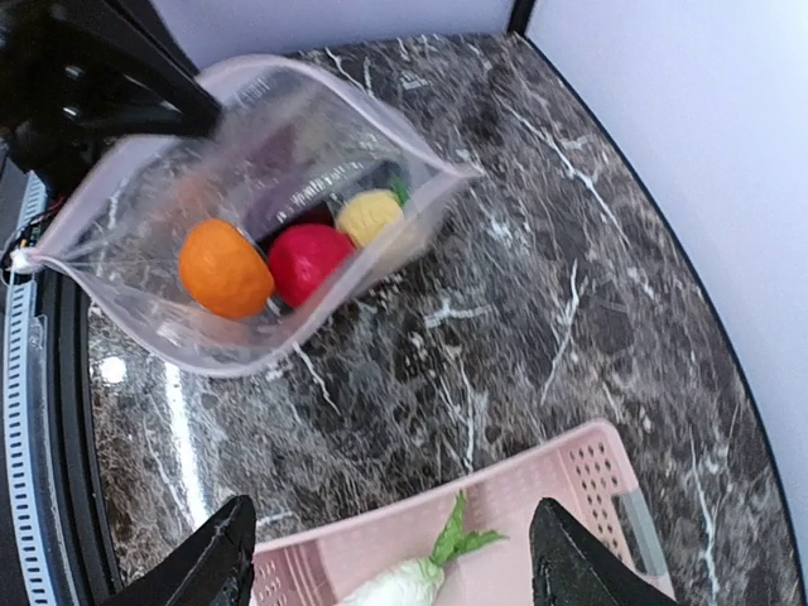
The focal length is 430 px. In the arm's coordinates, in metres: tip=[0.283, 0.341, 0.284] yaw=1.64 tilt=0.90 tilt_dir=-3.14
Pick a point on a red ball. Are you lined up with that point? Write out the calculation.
Red ball: pixel (306, 259)
Going straight down, the gripper lands at: (366, 504)
Error right in the picture ≈ -0.051 m
Error up in the picture ≈ 0.173 m
Picture right, in the arm's axes = (cos(yaw), sin(yaw)) = (cos(1.64), sin(1.64)) = (-0.069, 0.998)
Picture up, in the arm's axes = (-sin(yaw), cos(yaw)) = (-0.998, -0.069)
Move = error right × picture right + error up × picture up = -0.051 × (-0.069, 0.998) + 0.173 × (-0.998, -0.069) = (-0.169, -0.063) m
New position = tip + move = (0.283, 0.341) + (-0.169, -0.063) = (0.114, 0.278) m
Distance to move = √((-0.169)² + (-0.063)²) = 0.180 m
Lined up (within 0.02 m)? 0.180 ≥ 0.02, so no
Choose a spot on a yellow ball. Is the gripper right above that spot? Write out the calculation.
Yellow ball: pixel (369, 215)
Going straight down, the gripper lands at: (366, 504)
Error right in the picture ≈ -0.005 m
Error up in the picture ≈ 0.225 m
Picture right, in the arm's axes = (cos(yaw), sin(yaw)) = (cos(1.64), sin(1.64)) = (-0.069, 0.998)
Picture up, in the arm's axes = (-sin(yaw), cos(yaw)) = (-0.998, -0.069)
Move = error right × picture right + error up × picture up = -0.005 × (-0.069, 0.998) + 0.225 × (-0.998, -0.069) = (-0.224, -0.021) m
New position = tip + move = (0.283, 0.341) + (-0.224, -0.021) = (0.059, 0.320) m
Distance to move = √((-0.224)² + (-0.021)²) = 0.225 m
Lined up (within 0.02 m)? 0.225 ≥ 0.02, so no
